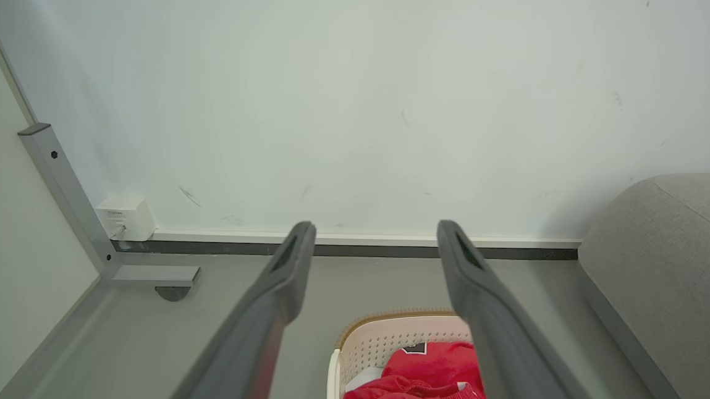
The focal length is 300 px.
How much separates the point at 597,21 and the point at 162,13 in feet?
2.42

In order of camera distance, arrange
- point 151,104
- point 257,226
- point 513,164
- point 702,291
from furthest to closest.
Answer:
point 257,226 > point 513,164 > point 151,104 > point 702,291

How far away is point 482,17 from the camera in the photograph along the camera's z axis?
1.626 feet

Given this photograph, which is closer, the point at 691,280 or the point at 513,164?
the point at 691,280

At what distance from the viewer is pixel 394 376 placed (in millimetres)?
438

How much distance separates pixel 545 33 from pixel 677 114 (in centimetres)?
36.5

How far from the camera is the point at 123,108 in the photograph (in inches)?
22.96

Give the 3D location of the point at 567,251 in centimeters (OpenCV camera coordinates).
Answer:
(57.2, 14.1, 76.9)

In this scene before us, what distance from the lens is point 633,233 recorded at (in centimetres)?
50.0

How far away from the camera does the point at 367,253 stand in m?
0.78

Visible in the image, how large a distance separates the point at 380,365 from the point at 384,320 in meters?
0.11

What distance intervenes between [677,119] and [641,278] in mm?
374

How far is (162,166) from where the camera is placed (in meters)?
0.65

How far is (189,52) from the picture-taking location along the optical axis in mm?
531

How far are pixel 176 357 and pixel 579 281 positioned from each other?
0.85 meters

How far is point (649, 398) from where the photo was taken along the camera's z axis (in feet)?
1.58

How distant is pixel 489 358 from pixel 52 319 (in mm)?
704

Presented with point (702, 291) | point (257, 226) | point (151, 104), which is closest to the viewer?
point (702, 291)

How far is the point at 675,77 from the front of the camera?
20.98 inches

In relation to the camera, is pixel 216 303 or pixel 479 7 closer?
pixel 479 7

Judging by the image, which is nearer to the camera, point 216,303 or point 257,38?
point 257,38

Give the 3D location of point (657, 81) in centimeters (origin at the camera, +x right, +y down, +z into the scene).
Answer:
(59.0, -23.1, 53.9)

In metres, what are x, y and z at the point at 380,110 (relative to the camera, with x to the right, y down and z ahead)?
(0.050, -0.171, 0.584)
